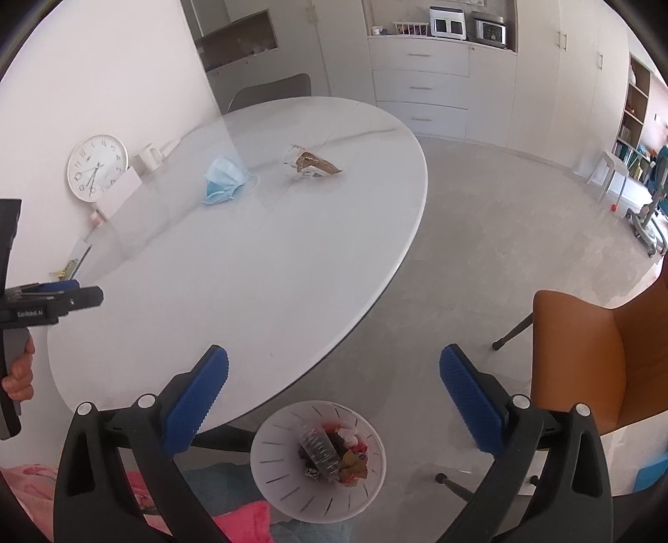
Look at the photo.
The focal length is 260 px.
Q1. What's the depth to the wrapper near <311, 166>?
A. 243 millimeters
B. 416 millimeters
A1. B

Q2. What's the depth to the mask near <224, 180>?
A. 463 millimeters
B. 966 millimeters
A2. A

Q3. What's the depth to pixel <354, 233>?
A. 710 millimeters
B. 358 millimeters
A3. B

